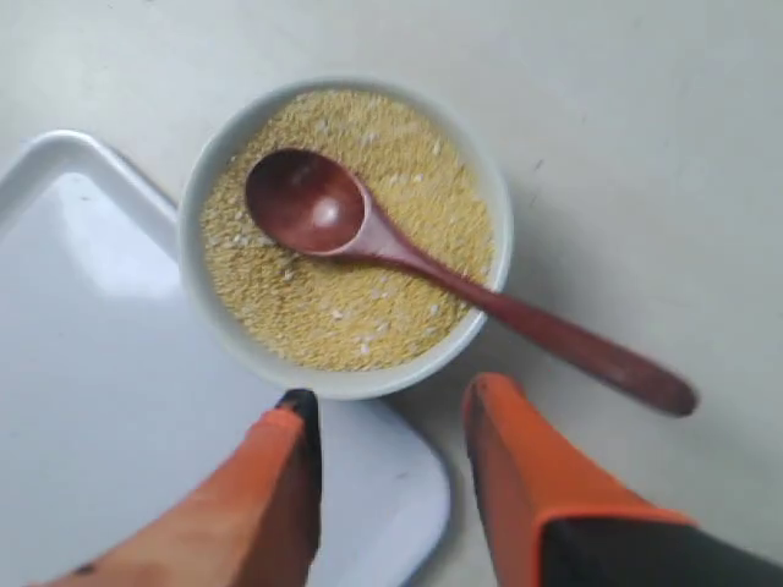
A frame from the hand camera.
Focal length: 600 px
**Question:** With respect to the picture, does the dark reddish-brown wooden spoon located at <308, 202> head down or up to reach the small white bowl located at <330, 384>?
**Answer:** down

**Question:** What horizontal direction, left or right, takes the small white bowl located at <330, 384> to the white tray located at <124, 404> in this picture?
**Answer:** left

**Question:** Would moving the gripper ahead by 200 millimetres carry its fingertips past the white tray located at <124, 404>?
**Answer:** yes

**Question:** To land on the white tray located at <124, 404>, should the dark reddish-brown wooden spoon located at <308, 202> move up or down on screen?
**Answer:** down

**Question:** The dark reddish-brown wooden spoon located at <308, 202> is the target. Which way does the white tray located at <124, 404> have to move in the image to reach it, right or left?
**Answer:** right

